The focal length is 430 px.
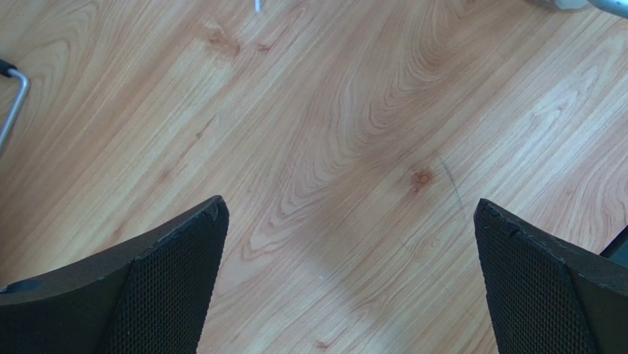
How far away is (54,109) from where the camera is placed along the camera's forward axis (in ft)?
1.101

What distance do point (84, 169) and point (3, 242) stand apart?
0.281ft

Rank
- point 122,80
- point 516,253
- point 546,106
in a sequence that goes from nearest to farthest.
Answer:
point 516,253 → point 546,106 → point 122,80

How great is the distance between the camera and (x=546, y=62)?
266mm

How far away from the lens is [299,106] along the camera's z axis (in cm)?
29.9

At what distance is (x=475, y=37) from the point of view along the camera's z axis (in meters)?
0.275

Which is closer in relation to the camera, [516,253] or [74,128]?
[516,253]

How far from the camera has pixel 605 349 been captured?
7.0 cm

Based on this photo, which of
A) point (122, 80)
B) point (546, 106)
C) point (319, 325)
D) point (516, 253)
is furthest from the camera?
point (122, 80)

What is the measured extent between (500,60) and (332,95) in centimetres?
11.5

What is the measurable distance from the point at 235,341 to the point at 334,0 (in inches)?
9.72

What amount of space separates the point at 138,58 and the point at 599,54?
319 millimetres

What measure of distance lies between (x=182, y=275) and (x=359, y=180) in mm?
190

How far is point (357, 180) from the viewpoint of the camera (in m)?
0.292

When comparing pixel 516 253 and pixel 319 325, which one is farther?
pixel 319 325

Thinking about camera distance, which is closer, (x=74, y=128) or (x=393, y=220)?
(x=393, y=220)

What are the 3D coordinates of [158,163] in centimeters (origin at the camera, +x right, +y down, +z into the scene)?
(-11.1, -1.0, 32.0)

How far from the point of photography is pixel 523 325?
0.341 ft

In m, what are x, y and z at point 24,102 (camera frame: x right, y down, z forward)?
(-0.217, -0.057, 0.340)

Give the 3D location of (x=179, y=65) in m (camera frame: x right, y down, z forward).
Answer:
(-0.096, -0.081, 0.316)

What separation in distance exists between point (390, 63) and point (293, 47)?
68 millimetres

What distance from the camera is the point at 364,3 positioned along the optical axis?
28.9 centimetres

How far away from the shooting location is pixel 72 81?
33.2 centimetres
